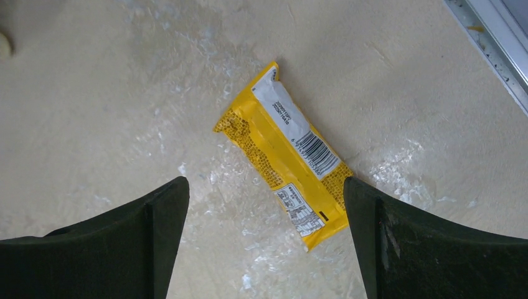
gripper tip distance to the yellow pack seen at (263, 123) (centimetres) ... 5
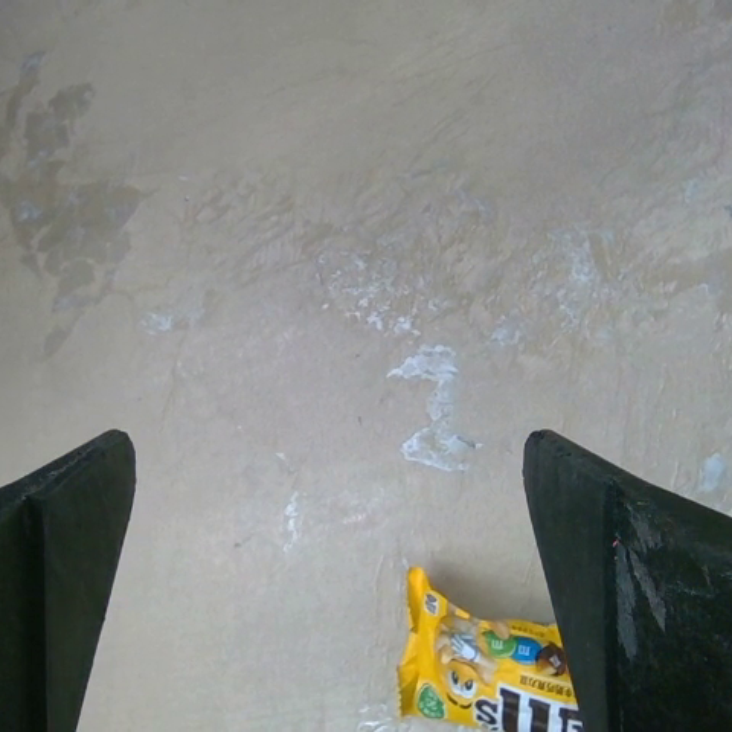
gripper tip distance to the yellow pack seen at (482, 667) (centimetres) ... 16
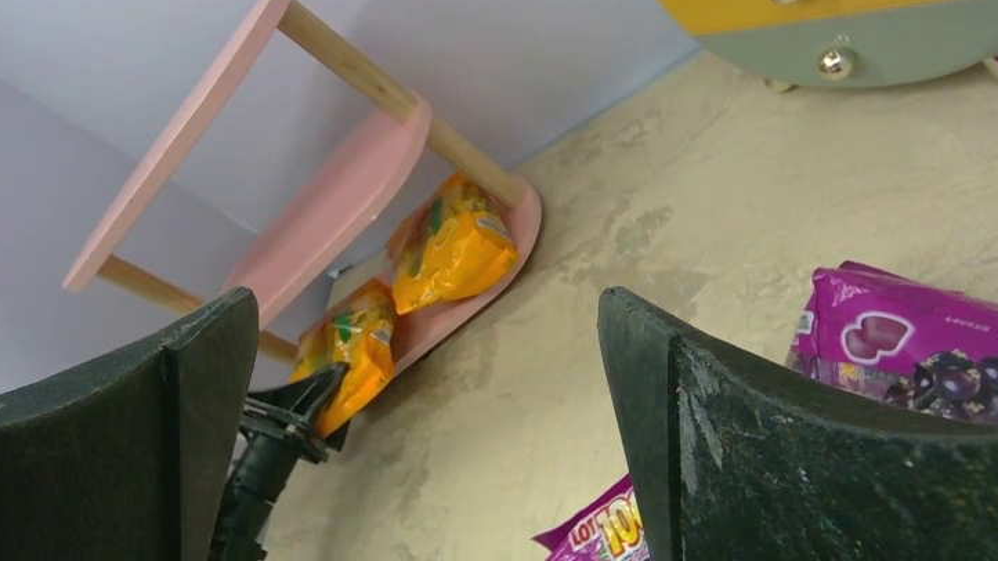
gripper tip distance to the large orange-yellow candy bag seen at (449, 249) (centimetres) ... 45
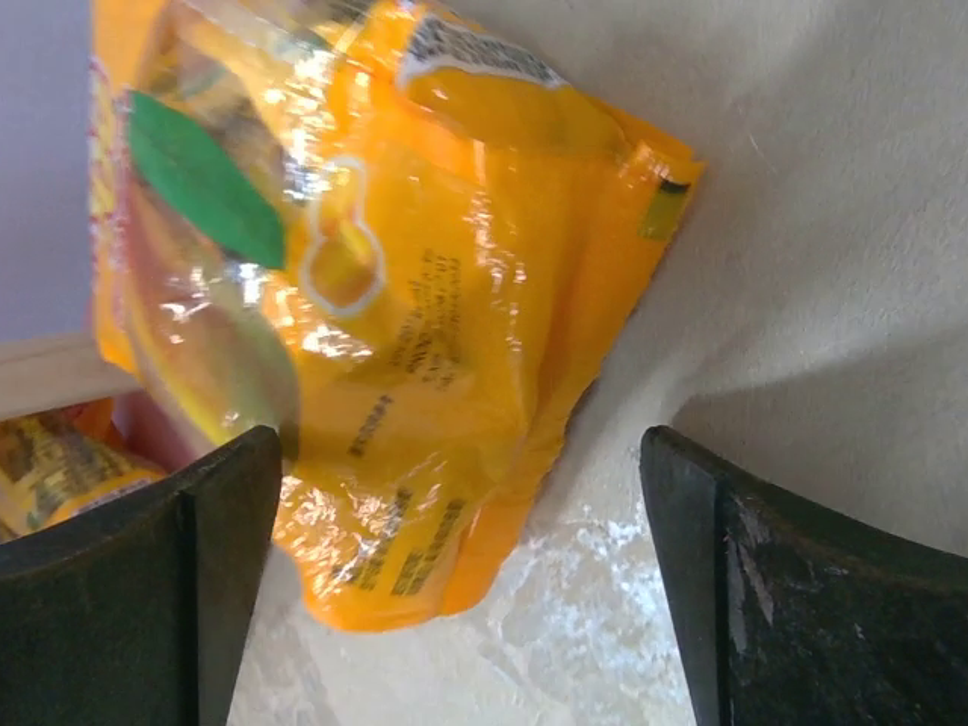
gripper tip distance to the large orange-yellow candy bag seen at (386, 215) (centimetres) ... 5
